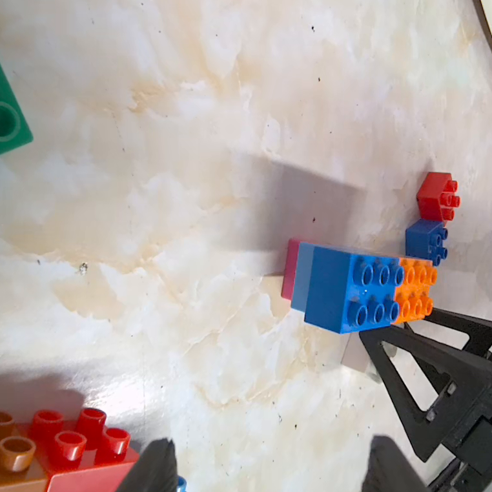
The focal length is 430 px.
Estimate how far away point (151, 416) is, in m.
0.179
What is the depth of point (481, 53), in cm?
44.8
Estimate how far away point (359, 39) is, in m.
0.268
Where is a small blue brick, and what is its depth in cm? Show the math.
Position in the image: (354, 280)
Endpoints: (348, 332), (356, 253)
Size in pixels = √((356 − 348)² + (332 − 253)²) = 79 px
True size ≈ 3.1 cm
Depth = focal length × true size / size in pixels = 430 × 3.1 / 79 = 16.9 cm
